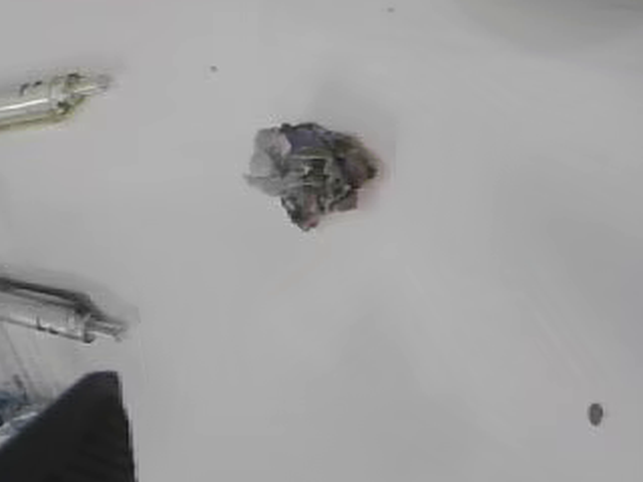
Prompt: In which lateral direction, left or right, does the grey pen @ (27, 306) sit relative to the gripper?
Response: left

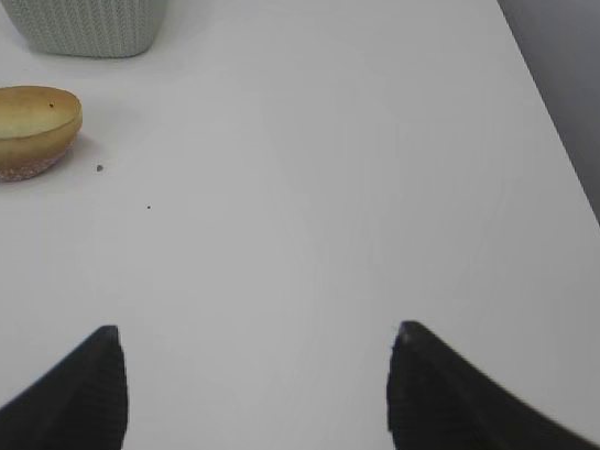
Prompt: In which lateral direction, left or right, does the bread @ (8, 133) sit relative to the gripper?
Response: left

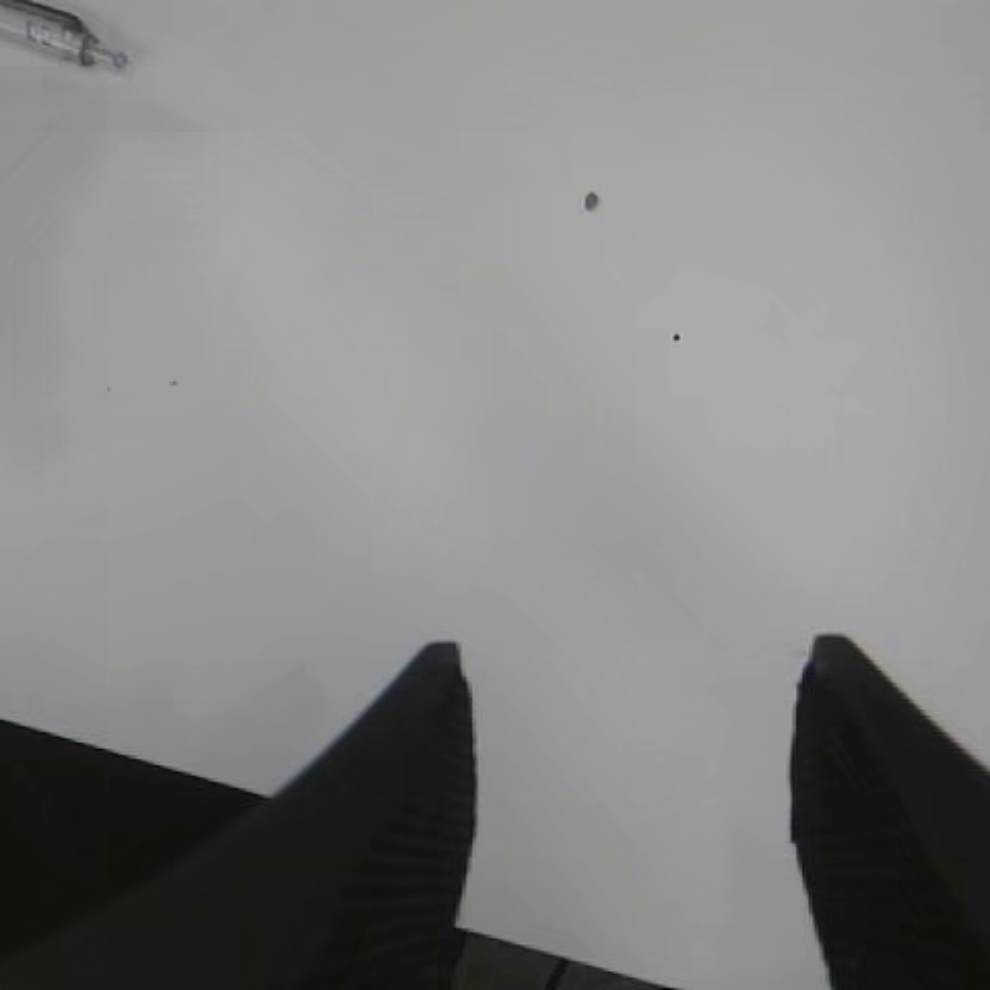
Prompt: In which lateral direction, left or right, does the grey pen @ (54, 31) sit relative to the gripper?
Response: left

